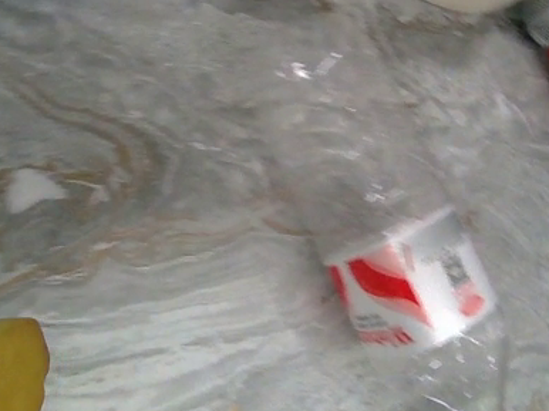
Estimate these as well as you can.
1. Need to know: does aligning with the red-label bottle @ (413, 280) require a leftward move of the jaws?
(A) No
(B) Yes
A
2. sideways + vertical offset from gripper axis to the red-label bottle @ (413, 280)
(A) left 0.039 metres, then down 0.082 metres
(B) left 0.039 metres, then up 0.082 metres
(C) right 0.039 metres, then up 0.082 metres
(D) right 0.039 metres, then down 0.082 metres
D
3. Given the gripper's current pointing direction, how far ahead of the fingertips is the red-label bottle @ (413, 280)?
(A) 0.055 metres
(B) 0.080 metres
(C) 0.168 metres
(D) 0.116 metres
D
